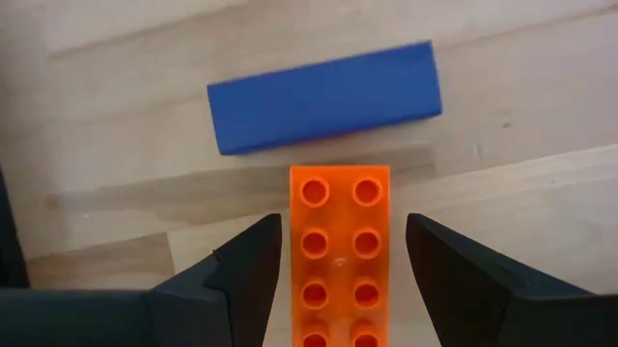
distance from camera to the orange block at (340, 194) ... 10 centimeters
